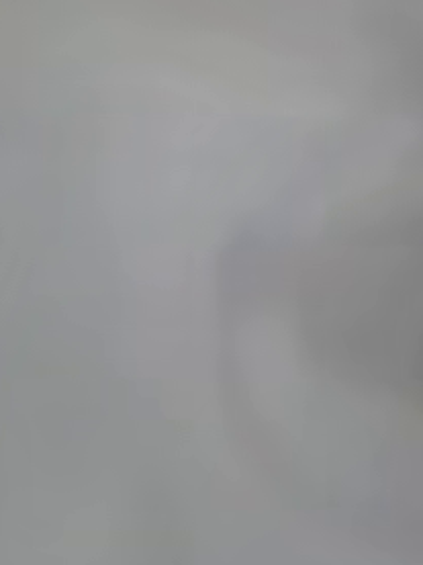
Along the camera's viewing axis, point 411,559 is 13.6in out.
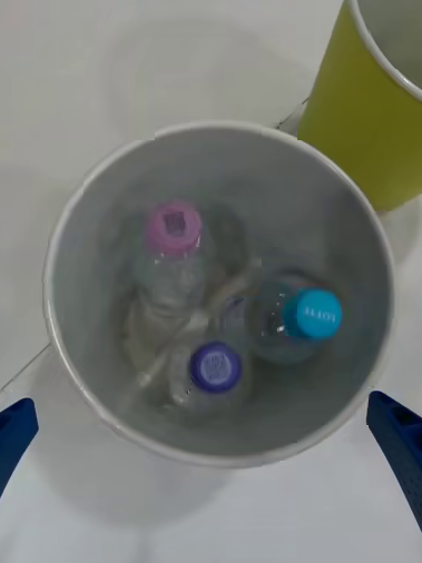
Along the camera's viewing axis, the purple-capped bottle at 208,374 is 10.3in out.
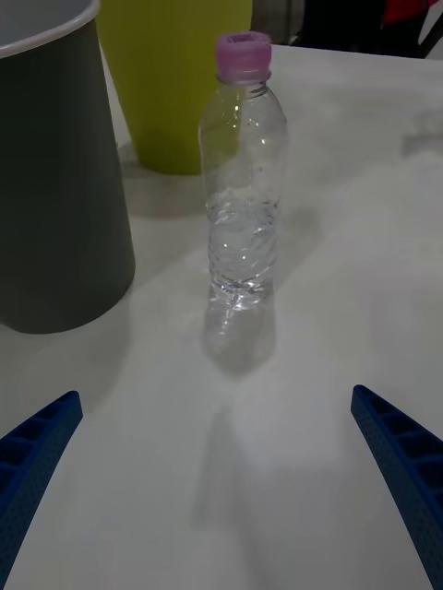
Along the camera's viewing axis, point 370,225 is 16.8in out.
